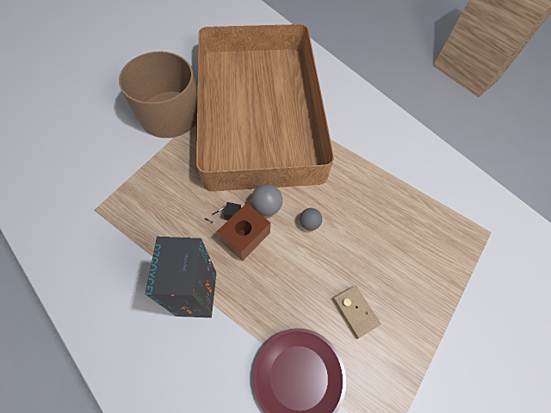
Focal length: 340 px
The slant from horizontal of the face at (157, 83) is 86°.
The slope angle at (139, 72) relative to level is 88°.
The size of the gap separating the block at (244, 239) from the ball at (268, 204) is 0.5 centimetres.
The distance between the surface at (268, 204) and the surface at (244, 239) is 7.2 centimetres.
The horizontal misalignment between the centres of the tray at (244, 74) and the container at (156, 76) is 19.0 centimetres.
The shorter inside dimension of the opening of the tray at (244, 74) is 23.6 centimetres.
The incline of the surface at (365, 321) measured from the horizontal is 0°.
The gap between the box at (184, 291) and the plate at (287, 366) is 9.2 centimetres.
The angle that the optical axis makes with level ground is 63°.
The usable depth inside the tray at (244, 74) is 6.4 centimetres.
